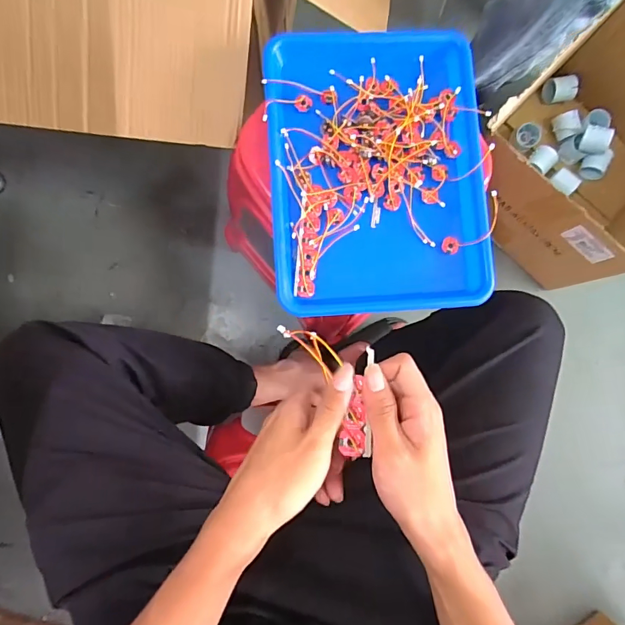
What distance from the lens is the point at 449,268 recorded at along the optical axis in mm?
538

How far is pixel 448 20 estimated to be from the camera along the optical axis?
1068 millimetres

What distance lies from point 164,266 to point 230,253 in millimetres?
153

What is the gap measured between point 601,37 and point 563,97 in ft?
0.43

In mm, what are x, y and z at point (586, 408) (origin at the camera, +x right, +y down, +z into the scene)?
(983, 346, 1572)

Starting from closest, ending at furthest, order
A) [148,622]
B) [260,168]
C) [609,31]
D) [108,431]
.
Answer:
[148,622], [108,431], [260,168], [609,31]

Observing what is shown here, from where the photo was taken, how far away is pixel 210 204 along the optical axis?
38.09 inches

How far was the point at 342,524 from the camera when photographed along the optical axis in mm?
370

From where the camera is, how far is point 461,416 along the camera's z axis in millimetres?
466

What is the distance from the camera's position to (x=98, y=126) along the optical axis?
57.2 cm

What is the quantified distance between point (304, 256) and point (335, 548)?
303mm

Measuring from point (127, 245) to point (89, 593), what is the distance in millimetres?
745

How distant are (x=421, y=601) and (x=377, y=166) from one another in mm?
442

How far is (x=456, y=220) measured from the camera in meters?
0.55

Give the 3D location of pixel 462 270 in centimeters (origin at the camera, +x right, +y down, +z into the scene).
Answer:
(18.3, -5.1, 53.5)

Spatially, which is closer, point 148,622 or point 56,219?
point 148,622

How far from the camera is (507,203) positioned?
2.794ft

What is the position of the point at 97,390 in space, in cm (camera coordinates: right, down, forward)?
(-23.3, 8.5, 47.3)

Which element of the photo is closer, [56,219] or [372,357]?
[372,357]

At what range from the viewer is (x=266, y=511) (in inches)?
10.67

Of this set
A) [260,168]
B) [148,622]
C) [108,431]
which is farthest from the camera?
[260,168]

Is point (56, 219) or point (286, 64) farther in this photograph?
point (56, 219)

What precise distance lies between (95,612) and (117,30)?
63.8 cm
